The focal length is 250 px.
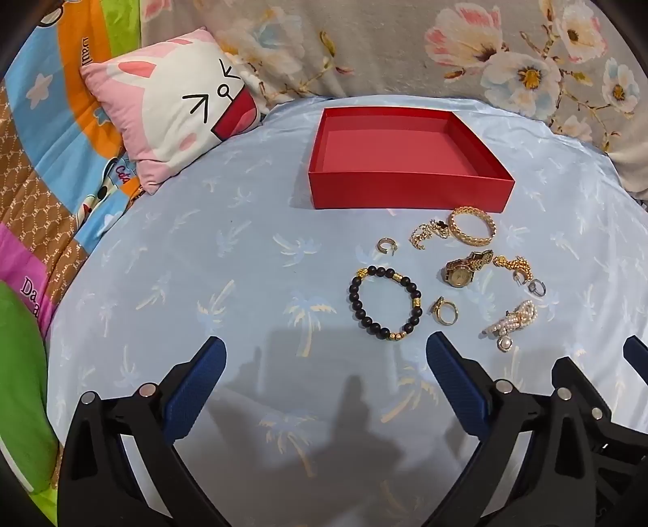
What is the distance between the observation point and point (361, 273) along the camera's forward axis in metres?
0.213

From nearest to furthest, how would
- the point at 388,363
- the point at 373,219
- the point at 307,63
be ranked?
1. the point at 388,363
2. the point at 373,219
3. the point at 307,63

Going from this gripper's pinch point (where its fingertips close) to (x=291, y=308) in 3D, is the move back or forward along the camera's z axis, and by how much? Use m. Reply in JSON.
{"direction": "forward", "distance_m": 0.074}

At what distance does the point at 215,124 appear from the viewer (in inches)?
16.65

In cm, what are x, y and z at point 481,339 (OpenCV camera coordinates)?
(12.7, 6.2, 16.5)

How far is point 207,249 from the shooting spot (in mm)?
260

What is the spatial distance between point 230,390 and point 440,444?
15.8cm

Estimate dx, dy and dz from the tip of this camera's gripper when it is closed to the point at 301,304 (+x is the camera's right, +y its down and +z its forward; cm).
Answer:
(-1.9, 0.0, 7.5)

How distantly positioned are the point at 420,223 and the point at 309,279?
13.4 centimetres

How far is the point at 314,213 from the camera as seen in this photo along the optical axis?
276 millimetres

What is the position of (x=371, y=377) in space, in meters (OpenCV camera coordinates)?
(0.034, 0.081, 0.162)

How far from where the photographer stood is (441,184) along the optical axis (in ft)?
0.774

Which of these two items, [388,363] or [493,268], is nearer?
[388,363]

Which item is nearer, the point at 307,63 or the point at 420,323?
the point at 420,323

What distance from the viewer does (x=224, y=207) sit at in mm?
306

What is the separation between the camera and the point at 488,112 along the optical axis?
40.7 cm

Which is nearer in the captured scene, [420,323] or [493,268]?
[420,323]

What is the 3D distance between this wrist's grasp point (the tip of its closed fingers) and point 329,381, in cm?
5.9

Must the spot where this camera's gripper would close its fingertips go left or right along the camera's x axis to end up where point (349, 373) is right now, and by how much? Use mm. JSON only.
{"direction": "right", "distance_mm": 19}

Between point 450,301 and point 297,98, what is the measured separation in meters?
0.601

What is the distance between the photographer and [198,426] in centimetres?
14.3

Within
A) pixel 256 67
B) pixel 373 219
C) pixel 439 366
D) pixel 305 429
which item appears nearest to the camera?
pixel 439 366

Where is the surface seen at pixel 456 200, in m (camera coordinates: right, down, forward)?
(0.151, -0.071, 0.249)

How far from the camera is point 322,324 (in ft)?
0.633

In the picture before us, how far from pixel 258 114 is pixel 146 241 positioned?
45.7cm

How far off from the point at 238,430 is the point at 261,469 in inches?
1.33

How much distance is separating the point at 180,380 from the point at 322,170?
315 millimetres
